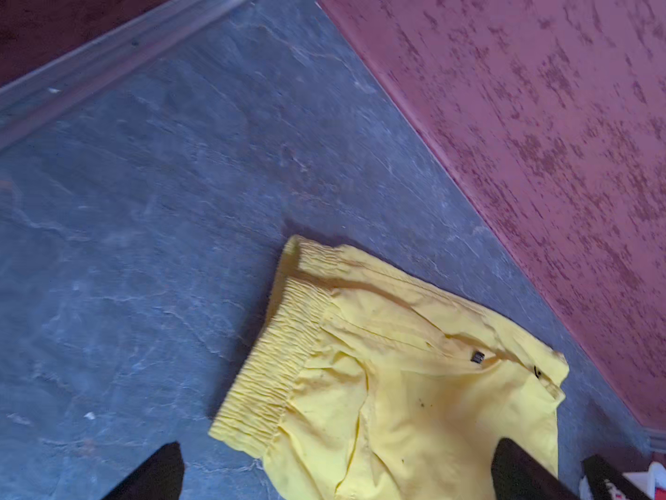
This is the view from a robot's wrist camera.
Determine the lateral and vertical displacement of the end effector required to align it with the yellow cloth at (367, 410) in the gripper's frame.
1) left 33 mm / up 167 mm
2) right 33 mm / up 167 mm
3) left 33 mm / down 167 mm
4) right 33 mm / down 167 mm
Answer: 4
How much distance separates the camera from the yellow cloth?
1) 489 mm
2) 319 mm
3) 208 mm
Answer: 2
